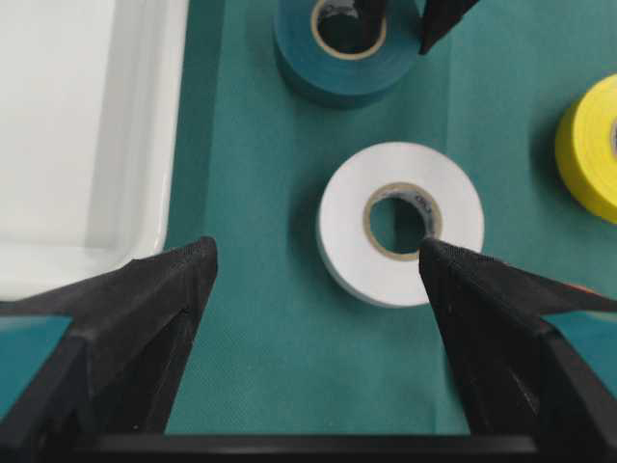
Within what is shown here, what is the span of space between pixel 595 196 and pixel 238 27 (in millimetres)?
192

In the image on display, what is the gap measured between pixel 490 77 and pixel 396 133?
0.060m

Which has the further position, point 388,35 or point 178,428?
point 388,35

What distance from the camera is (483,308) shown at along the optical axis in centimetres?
11.5

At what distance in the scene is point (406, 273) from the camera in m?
0.272

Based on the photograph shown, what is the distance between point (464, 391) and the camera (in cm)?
13.2

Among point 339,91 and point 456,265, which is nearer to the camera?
point 456,265

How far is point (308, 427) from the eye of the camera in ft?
0.891

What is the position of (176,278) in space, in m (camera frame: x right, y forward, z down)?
(-0.026, 0.134, 0.011)

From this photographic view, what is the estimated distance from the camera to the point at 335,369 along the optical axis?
0.910 feet

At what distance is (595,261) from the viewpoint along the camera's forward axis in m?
0.301

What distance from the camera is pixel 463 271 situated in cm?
12.7

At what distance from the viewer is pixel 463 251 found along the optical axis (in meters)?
0.143

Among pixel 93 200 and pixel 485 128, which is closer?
pixel 93 200

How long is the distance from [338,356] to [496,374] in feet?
0.517

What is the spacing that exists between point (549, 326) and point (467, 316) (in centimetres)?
3.4

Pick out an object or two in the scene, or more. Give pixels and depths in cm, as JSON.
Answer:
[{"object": "white roll", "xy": [400, 236], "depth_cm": 29.3}]

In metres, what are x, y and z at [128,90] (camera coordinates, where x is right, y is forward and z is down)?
(-0.080, 0.292, -0.065)
